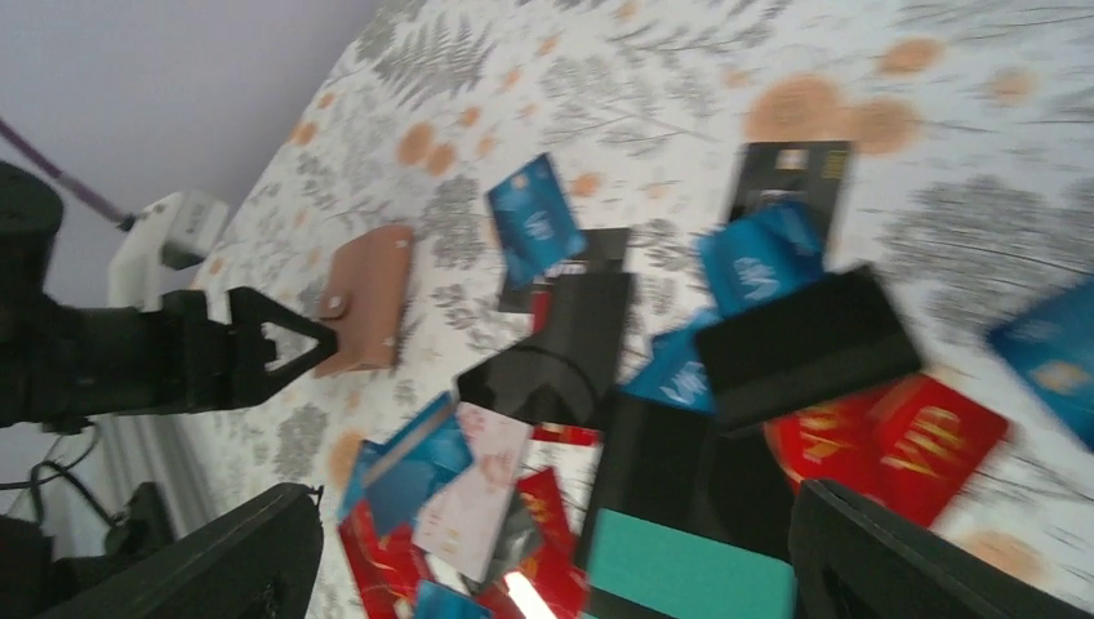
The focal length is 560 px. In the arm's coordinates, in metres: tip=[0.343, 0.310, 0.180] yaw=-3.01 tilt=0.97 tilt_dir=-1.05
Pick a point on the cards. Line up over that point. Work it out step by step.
Cards: at (645, 387)
Where the gripper would land: (767, 542)
Gap right in the image ≈ -0.048 m
Gap up in the image ≈ 0.073 m
Image right, in the arm's axes = (cos(yaw), sin(yaw)) = (cos(-3.01), sin(-3.01)) = (-0.991, -0.131)
Image up, in the arm's axes = (-sin(yaw), cos(yaw)) = (0.131, -0.991)
Move = gap right · image right + gap up · image up = -0.048 · (-0.991, -0.131) + 0.073 · (0.131, -0.991) = (0.057, -0.066) m
Goal = tip + move = (0.343, 0.310) + (0.057, -0.066) = (0.400, 0.244) m
Distance to move = √(0.057² + (-0.066)²) = 0.087 m
Lined up before moving (within 0.02 m)? 0.087 ≥ 0.02, so no
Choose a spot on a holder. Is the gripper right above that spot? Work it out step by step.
Holder: at (365, 295)
Where the gripper would land: (767, 542)
Gap right in the image ≈ -0.249 m
Gap up in the image ≈ 0.169 m
Image right, in the arm's axes = (cos(yaw), sin(yaw)) = (cos(-3.01), sin(-3.01)) = (-0.991, -0.131)
Image up, in the arm's axes = (-sin(yaw), cos(yaw)) = (0.131, -0.991)
Move = gap right · image right + gap up · image up = -0.249 · (-0.991, -0.131) + 0.169 · (0.131, -0.991) = (0.269, -0.135) m
Goal = tip + move = (0.343, 0.310) + (0.269, -0.135) = (0.612, 0.175) m
Distance to move = √(0.269² + (-0.135)²) = 0.301 m
Lined up (within 0.02 m)? 0.301 ≥ 0.02, so no
